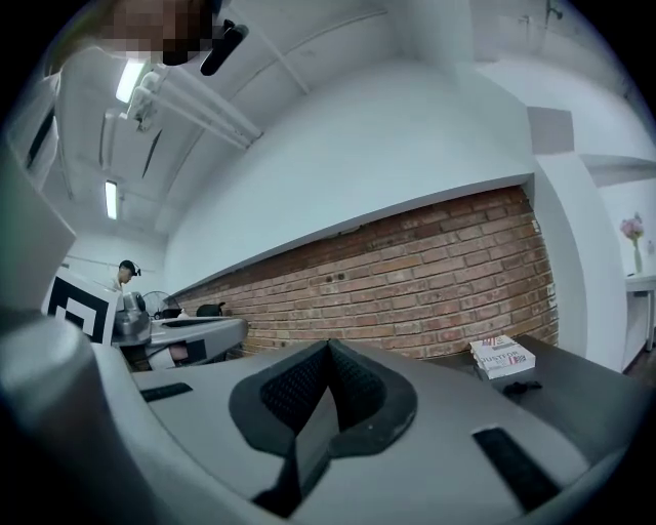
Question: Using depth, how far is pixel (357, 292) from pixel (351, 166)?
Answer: 635 millimeters.

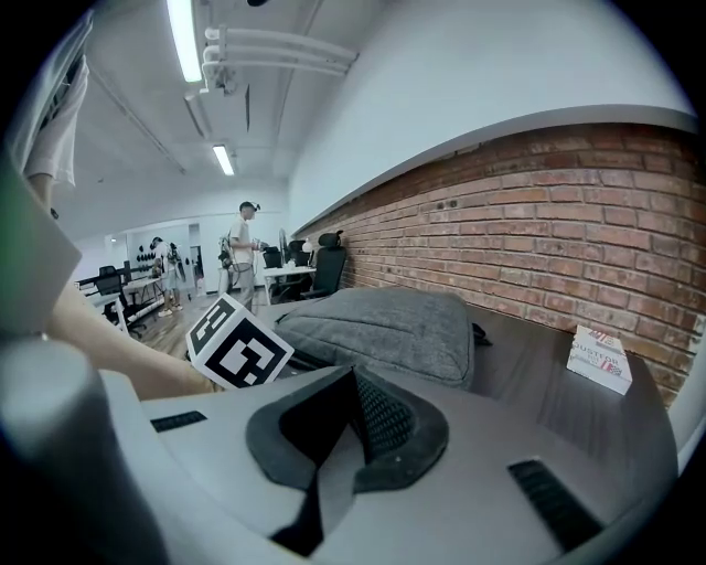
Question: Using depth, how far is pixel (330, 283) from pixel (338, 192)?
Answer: 814 millimeters.

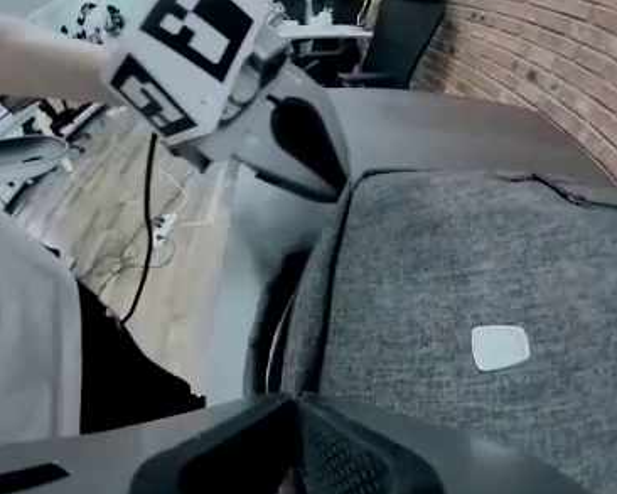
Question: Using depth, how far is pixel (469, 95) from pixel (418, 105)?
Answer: 655 millimeters.

